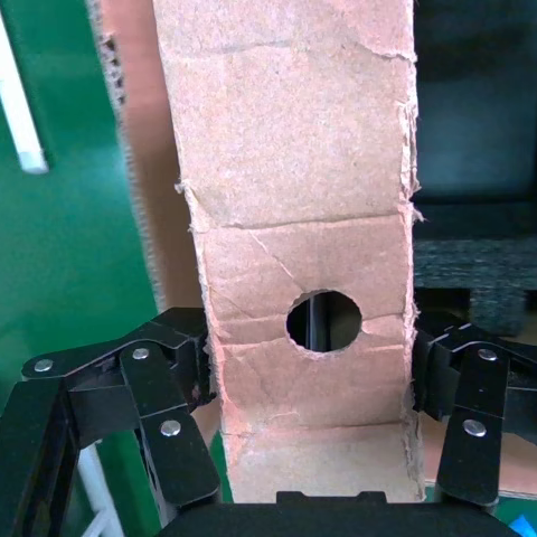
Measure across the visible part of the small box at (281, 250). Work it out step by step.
Actual size ≈ 5.2 cm
Opposite edges: (196, 252), (412, 248)
Size in the image = √((412 − 196)² + (252 − 248)²) = 216 px
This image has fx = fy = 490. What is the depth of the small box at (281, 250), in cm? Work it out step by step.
Distance from the camera = focal length × actual size ÷ size in the image = 490 × 5.2 ÷ 216 = 11.8 cm
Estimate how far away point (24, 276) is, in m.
1.406
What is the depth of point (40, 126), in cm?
115.7
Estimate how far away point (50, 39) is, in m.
1.054
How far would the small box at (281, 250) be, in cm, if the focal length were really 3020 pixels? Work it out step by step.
Distance from the camera = focal length × actual size ÷ size in the image = 3020 × 5.2 ÷ 216 = 72.7 cm
